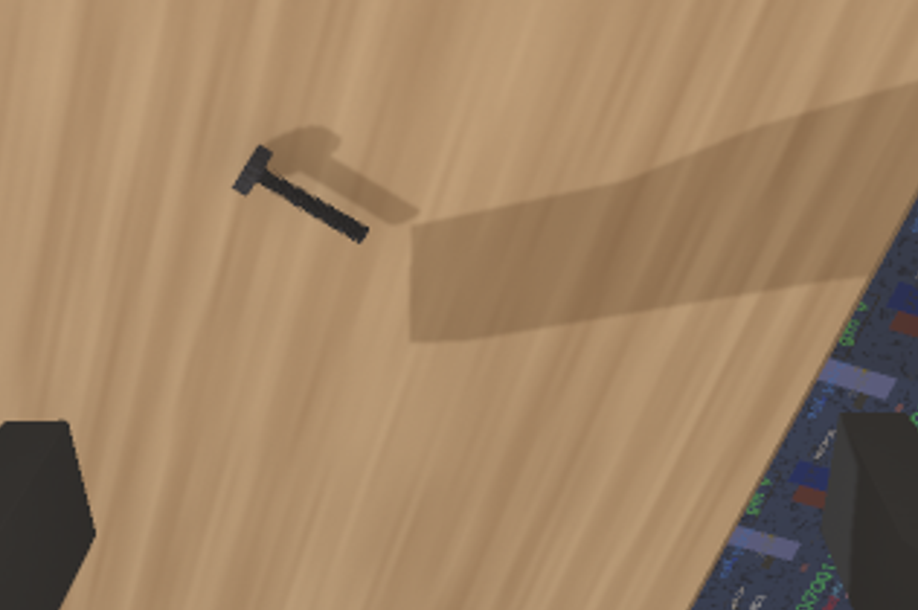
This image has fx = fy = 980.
Compute the x-y correction (end-effector frame, no approach) needed to point the gripper at the bolt at (294,196).
Left by 2.3 cm and up by 2.5 cm.
Robot, how far forward along the gripper's axis is the bolt at (294,196) from your fingertips?
2.8 cm.
Sideways, where's the spot at pixel (443,408) compared to the fingertips?
Left by 0.3 cm.
How much lateral travel brings the tool tip in line with the spot at pixel (870,225)?
Right by 6.0 cm.
Up or down, and how much, to bring the fingers in line with the spot at pixel (428,108) in the wrist camera picture?
Up by 3.6 cm.
